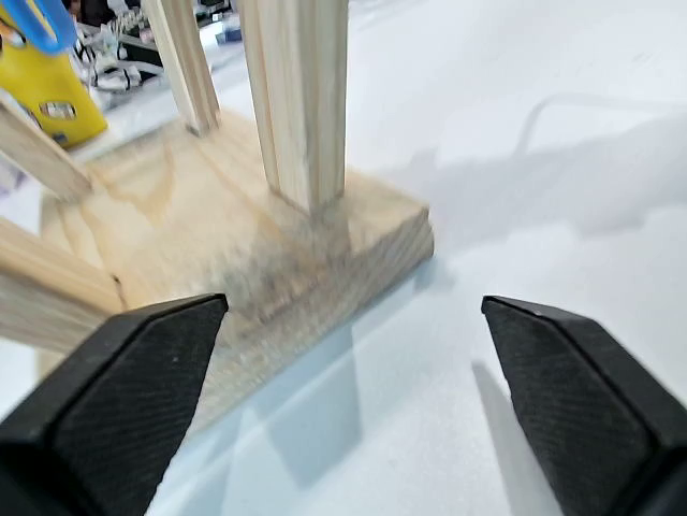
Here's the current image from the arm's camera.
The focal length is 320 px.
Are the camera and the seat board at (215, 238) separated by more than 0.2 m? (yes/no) No.
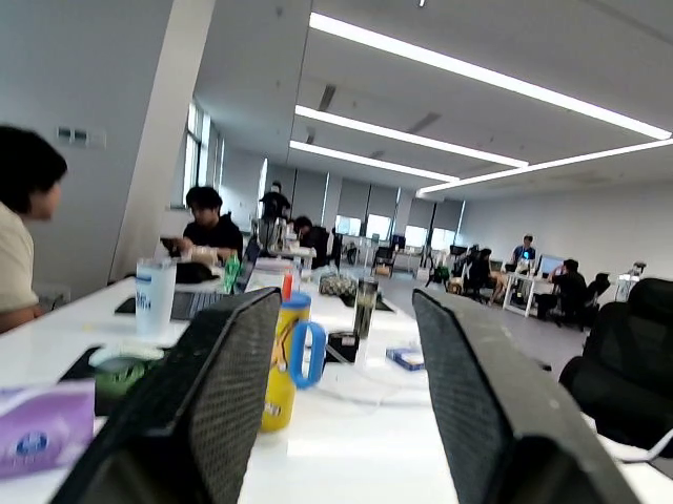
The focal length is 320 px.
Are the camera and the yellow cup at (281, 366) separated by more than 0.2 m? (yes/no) Yes.
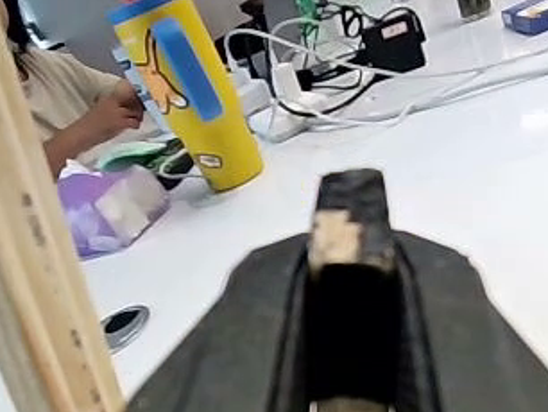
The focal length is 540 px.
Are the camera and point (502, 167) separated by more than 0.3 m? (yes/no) Yes.
